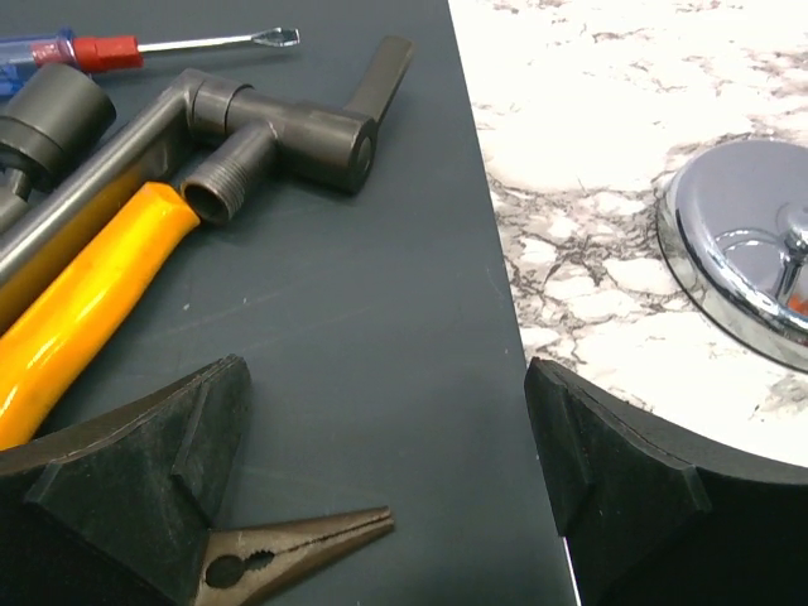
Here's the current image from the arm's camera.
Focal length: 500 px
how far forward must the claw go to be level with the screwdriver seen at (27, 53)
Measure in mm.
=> 137 mm
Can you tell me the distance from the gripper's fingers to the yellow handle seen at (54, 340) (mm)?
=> 97 mm
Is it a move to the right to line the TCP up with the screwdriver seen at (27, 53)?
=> No
